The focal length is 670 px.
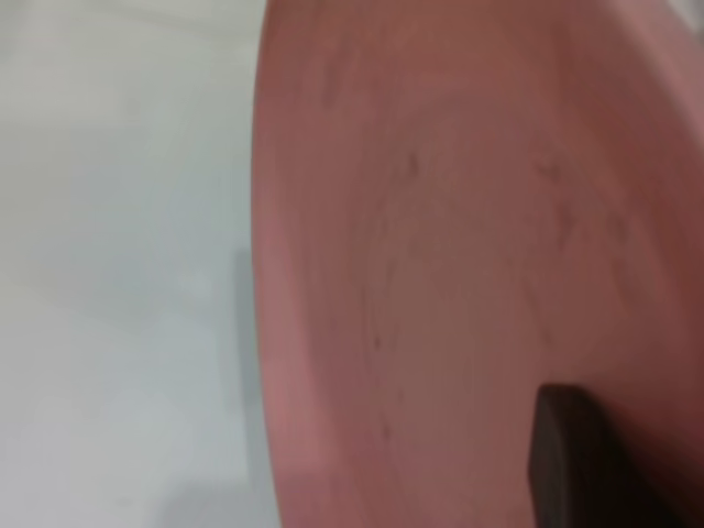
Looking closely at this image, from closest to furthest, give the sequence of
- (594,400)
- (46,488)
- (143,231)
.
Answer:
(594,400) → (46,488) → (143,231)

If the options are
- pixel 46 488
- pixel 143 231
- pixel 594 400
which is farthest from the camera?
pixel 143 231

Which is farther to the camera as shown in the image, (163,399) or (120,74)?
(120,74)

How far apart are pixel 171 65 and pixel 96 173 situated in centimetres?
7.5

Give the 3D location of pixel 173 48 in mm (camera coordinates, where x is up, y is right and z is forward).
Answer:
(122, -96, 373)

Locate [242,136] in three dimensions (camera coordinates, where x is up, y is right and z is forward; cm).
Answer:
(7.4, -5.8, 37.1)

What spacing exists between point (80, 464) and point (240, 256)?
4.93 inches

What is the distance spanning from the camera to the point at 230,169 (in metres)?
0.36

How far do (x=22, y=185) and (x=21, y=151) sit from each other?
0.71 inches

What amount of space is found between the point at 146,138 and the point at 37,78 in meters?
0.06

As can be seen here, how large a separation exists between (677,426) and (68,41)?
35.7 cm

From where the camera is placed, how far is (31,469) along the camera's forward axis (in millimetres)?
307

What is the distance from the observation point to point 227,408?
33.5 cm

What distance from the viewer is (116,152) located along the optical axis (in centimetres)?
35.1

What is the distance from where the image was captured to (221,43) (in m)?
0.38

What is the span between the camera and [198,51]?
1.234 feet

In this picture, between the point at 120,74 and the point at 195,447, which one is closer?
the point at 195,447

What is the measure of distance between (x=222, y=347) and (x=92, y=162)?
0.382ft

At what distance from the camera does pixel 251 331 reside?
347 mm

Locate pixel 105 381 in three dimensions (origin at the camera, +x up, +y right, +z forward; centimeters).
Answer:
(-5.4, -11.6, 32.4)

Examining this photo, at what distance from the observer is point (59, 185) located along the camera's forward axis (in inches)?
13.39

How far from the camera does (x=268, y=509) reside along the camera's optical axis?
329 mm

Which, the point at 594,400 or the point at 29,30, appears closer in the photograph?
the point at 594,400
